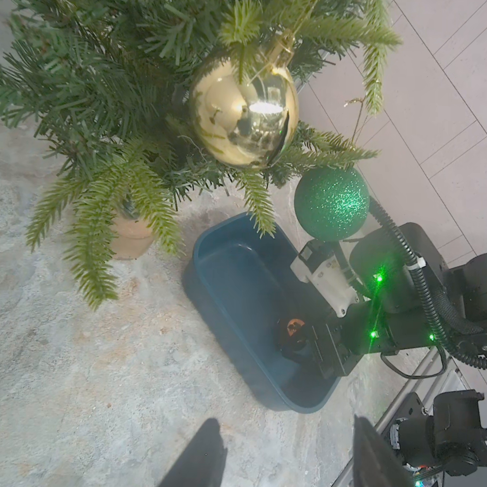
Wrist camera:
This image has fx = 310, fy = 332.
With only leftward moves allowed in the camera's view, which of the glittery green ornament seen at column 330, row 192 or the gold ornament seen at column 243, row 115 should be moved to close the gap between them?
the glittery green ornament

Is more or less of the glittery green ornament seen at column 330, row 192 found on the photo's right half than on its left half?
more

